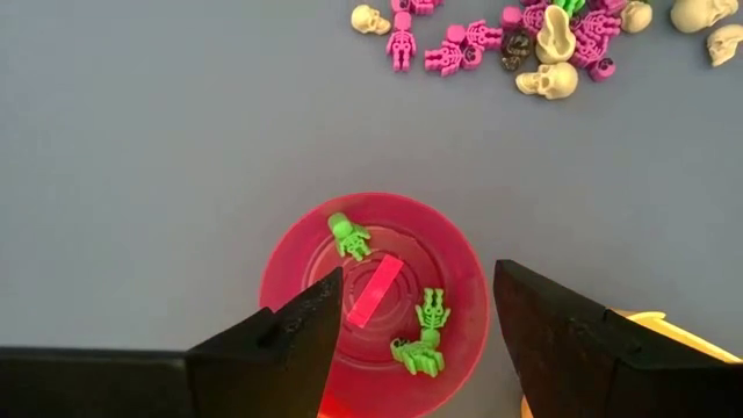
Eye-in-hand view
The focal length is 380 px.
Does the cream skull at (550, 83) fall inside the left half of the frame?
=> no
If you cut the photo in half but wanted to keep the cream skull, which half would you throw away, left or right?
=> left
